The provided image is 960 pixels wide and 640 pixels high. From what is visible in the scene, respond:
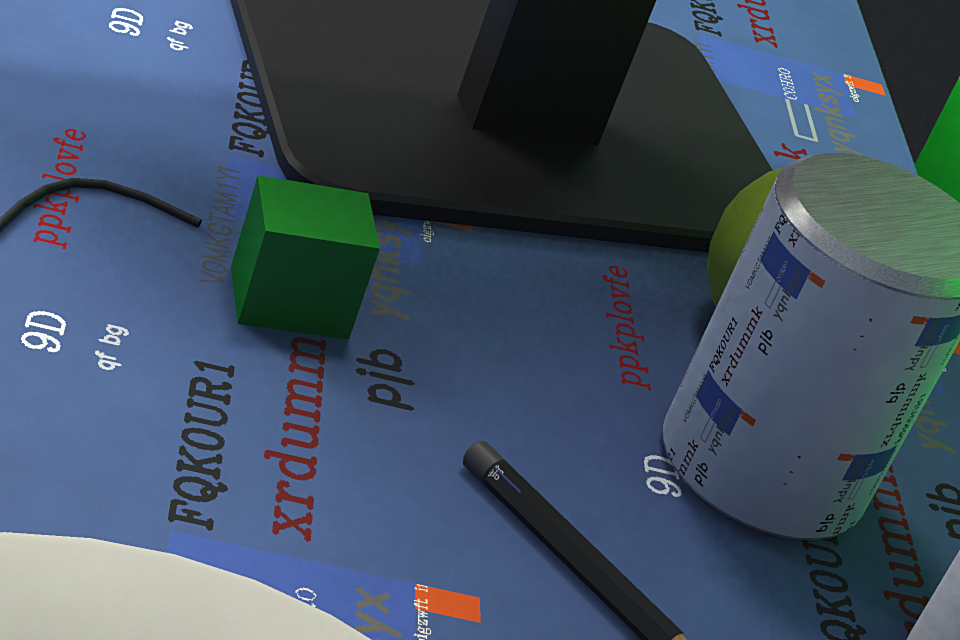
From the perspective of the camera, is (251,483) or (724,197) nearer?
(251,483)

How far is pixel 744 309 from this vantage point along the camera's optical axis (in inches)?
25.56

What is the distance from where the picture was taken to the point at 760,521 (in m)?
0.670

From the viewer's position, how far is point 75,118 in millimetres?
749

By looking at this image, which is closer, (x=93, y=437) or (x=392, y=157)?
(x=93, y=437)

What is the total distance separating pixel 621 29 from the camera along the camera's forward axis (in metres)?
0.798

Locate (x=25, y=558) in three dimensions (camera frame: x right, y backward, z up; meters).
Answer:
(-0.119, -0.541, -0.063)

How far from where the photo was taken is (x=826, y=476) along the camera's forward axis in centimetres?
65.8

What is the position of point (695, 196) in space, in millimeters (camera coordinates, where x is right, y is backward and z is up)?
(86, -823, 49)

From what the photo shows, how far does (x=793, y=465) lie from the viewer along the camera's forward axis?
655mm

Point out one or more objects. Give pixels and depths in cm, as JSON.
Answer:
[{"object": "can", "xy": [820, 347], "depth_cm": 63.2}]

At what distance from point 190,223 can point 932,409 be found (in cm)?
28.3

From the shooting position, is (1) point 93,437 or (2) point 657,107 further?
(2) point 657,107

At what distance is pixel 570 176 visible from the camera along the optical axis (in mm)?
805

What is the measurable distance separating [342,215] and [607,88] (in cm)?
17.4

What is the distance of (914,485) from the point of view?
0.727 metres

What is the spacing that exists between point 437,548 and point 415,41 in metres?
0.296

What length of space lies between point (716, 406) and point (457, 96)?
220mm
